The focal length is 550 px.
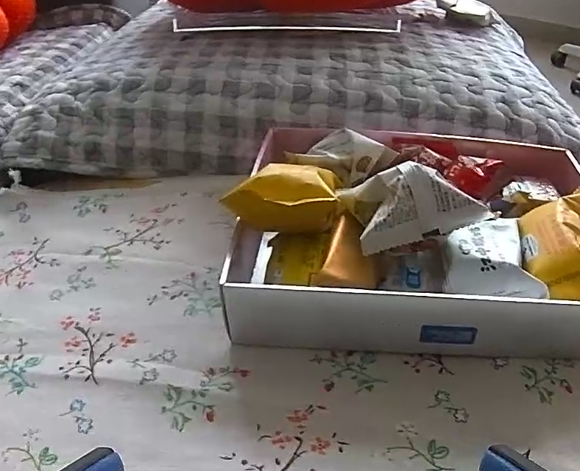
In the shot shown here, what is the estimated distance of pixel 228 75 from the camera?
477mm

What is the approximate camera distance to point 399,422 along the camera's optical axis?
0.890 ft

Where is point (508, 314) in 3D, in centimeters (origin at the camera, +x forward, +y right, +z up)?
(27.9, 11.8, -4.0)

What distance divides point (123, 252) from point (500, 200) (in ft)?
0.911

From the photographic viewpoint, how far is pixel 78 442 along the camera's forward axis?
10.19 inches

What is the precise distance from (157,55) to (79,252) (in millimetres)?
235

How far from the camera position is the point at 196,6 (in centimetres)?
55.3

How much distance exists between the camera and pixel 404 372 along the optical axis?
29.9cm

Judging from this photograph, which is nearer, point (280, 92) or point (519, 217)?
point (519, 217)

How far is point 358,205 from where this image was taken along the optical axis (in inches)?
13.21

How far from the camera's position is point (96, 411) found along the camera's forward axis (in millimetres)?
275

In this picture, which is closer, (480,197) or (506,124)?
(480,197)

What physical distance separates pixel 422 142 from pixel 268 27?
230 mm

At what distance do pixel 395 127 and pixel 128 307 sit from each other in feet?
0.862

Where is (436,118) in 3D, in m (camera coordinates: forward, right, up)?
(0.454, 0.124, 0.103)

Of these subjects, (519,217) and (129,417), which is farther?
(519,217)

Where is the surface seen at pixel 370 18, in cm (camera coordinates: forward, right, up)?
(54.7, 8.2, 23.1)

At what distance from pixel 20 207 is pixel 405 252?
315 millimetres

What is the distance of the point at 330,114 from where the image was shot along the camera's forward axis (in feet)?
1.507

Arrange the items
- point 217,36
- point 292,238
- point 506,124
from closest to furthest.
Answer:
1. point 292,238
2. point 506,124
3. point 217,36

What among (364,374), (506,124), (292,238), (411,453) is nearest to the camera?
(411,453)

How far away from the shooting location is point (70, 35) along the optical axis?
0.683 m

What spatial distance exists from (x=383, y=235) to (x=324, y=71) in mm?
234
